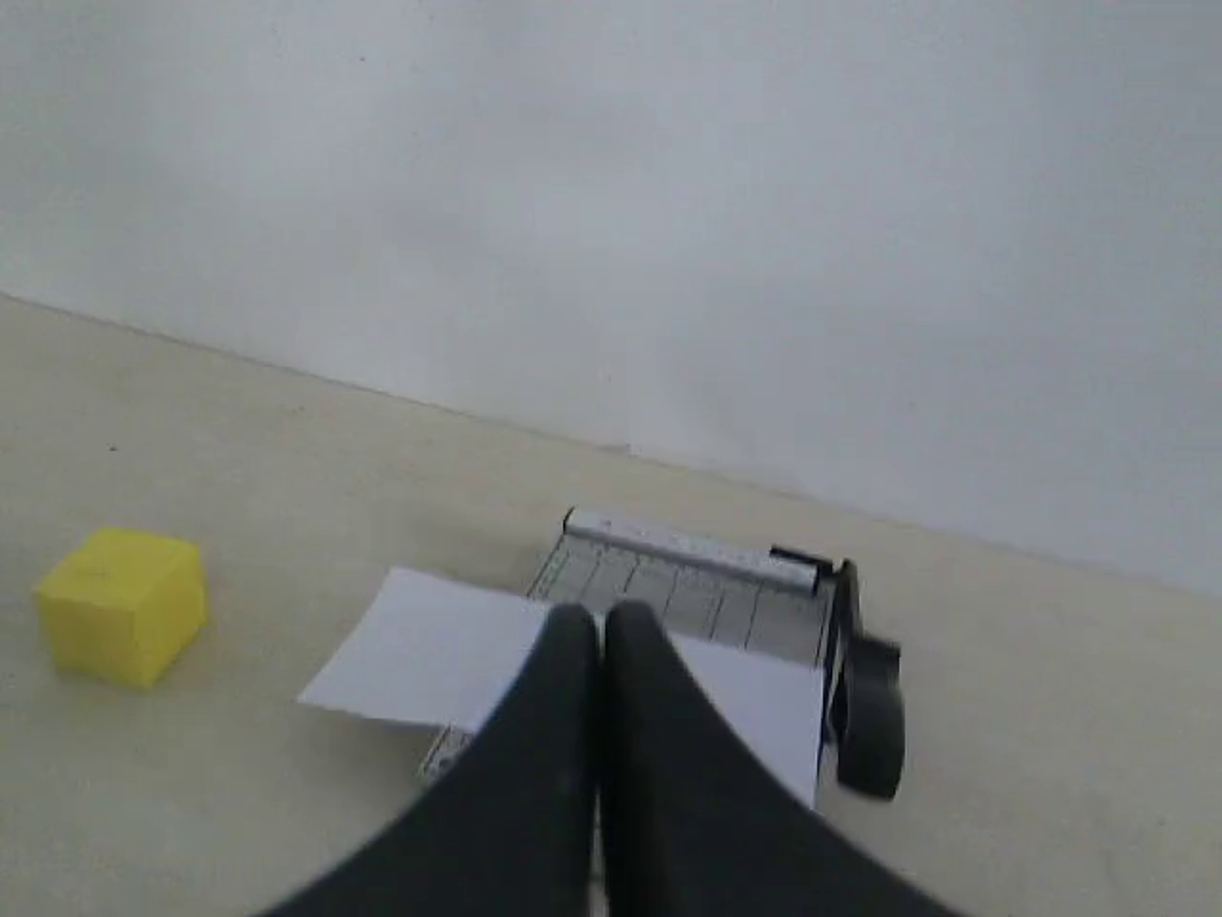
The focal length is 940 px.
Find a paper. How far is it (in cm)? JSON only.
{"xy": [440, 648], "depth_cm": 52.8}
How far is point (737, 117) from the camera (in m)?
0.595
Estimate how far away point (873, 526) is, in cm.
71.3
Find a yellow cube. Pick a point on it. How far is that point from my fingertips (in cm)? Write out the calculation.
Where the fingertips would meet: pixel (602, 674), depth ~ 12.1 cm
Yellow cube: pixel (121, 606), depth ~ 50.9 cm
Ahead = object depth - fingertip depth = 50.9 - 12.1 = 38.8 cm
Right of the fingertips ~ -25.7 cm
Down from the fingertips ~ 7.3 cm
Total distance = sqrt(ahead**2 + right**2 + down**2) = sqrt(38.8**2 + (-25.7)**2 + 7.3**2) = 47.1 cm
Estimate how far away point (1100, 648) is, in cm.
61.2
